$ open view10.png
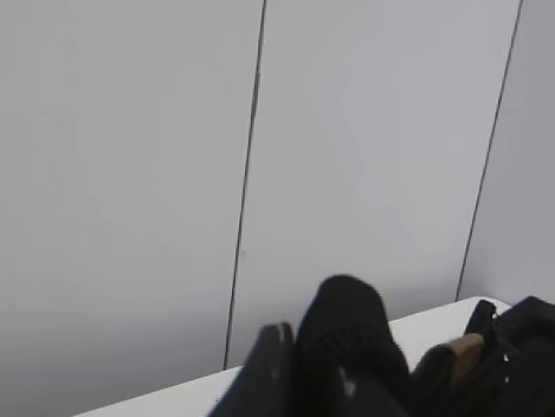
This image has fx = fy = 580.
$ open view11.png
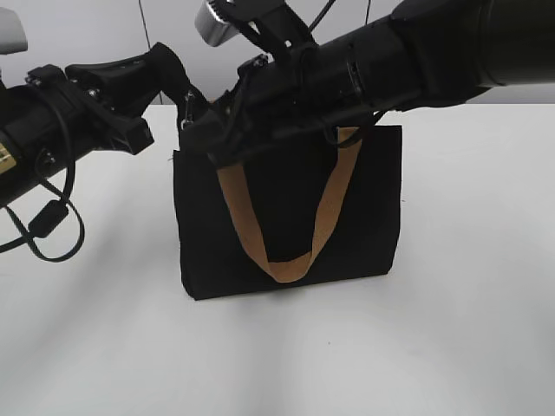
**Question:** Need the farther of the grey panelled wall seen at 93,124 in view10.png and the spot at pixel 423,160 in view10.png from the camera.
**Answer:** the spot at pixel 423,160 in view10.png

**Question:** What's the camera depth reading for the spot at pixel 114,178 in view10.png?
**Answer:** ~53.2 centimeters

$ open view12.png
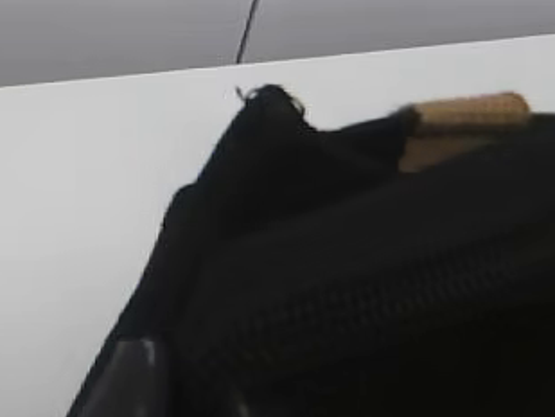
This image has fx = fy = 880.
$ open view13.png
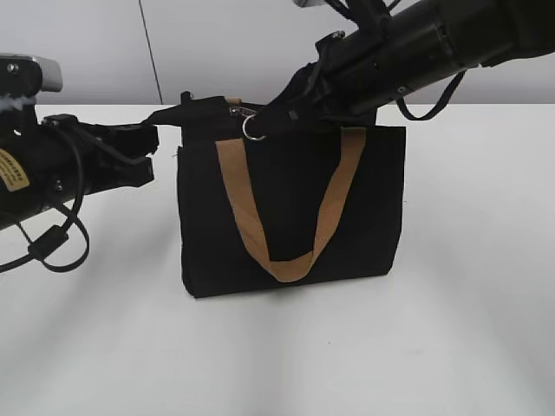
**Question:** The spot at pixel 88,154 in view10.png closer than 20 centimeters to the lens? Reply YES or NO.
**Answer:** NO

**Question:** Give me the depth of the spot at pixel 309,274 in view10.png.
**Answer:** ~70.2 centimeters

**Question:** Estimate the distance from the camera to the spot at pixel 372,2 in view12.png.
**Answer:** ~66.5 centimeters

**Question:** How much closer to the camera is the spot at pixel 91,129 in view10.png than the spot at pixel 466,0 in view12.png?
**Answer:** 20.0 centimeters

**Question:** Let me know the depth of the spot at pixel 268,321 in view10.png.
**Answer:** ~68.9 centimeters

